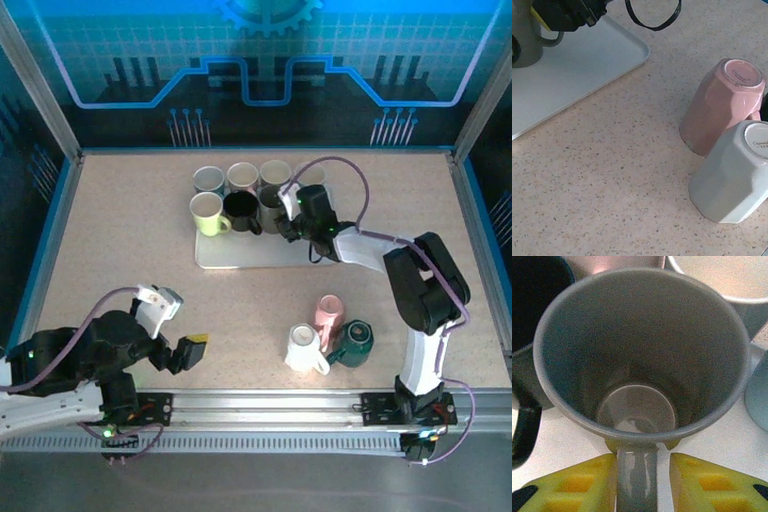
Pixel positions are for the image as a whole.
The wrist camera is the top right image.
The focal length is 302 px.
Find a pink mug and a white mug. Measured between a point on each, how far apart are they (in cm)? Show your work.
Pink mug: at (723, 102), depth ≈ 33.6 cm
White mug: at (742, 172), depth ≈ 28.3 cm
Difference in the image plane ≈ 7.8 cm
Depth difference = 33.6 − 28.3 = 5.3 cm
Straight-line distance = √(difference in the image plane² + depth difference²) = √(7.8² + 5.3²) = 9.4 cm
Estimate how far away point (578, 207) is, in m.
0.344
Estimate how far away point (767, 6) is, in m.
0.648
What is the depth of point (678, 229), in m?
0.348
